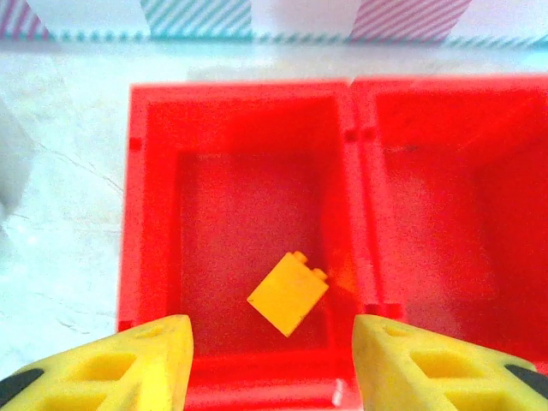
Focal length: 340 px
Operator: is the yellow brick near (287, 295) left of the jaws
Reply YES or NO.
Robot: NO
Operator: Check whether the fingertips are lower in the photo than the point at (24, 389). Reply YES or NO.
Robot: NO
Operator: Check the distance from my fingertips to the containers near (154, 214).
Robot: 0.111 metres
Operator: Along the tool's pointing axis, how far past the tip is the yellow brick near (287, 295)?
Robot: 0.086 metres
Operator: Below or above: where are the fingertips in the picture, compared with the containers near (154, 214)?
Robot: below
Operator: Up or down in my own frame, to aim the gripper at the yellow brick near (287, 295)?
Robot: down
